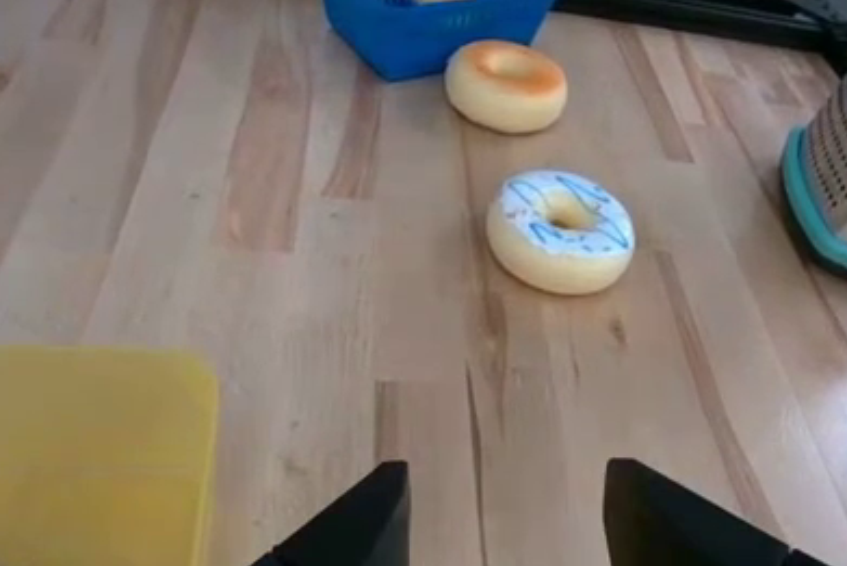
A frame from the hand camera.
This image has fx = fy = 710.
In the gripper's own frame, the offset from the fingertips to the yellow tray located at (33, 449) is 167mm left, 61mm down and 138mm forward.
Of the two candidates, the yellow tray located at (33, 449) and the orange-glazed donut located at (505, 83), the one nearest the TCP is the yellow tray.
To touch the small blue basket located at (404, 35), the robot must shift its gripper 44mm left, 104mm up and 417mm forward.
